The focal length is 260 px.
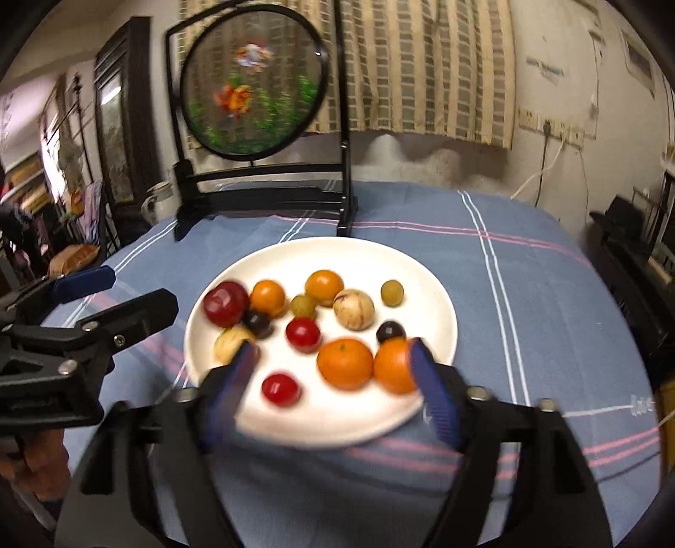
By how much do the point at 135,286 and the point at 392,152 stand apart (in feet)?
3.14

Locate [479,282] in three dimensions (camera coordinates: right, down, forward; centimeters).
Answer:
(17.4, 0.9, 27.6)

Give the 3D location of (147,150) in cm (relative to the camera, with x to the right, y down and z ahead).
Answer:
(-109.4, -73.1, 109.4)

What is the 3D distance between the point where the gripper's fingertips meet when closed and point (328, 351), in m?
0.06

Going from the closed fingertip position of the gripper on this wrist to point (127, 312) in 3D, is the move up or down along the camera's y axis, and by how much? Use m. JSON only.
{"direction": "up", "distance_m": 0.021}

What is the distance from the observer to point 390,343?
18.1 centimetres

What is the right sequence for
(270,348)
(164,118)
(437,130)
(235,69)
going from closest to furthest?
(270,348), (235,69), (437,130), (164,118)

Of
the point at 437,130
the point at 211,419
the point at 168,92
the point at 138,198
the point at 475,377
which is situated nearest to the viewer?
the point at 211,419

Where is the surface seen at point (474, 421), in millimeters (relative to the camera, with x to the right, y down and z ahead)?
(42, 43, 60)

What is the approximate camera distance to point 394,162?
951mm

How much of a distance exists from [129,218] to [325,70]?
166.3 centimetres

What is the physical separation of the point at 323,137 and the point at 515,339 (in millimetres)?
1014

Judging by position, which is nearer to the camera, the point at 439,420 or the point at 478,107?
the point at 439,420

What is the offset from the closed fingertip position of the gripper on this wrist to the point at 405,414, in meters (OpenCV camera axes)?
(0.045, 0.054, 0.018)

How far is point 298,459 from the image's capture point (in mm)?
150

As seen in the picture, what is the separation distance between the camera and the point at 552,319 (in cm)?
21.3

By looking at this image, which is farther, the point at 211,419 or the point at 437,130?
the point at 437,130

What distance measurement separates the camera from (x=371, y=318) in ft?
0.77

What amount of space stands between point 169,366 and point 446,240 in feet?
1.27

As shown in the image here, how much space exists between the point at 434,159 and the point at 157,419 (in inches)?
42.06

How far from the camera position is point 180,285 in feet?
1.06

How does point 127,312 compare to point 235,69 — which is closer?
point 127,312

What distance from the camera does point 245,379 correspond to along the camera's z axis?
0.10 metres

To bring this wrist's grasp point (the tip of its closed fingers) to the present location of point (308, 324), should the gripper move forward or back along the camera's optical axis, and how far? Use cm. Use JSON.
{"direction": "forward", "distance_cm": 8.8}

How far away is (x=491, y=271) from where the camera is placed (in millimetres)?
287

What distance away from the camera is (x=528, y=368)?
177 millimetres

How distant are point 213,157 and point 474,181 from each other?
124.8 centimetres
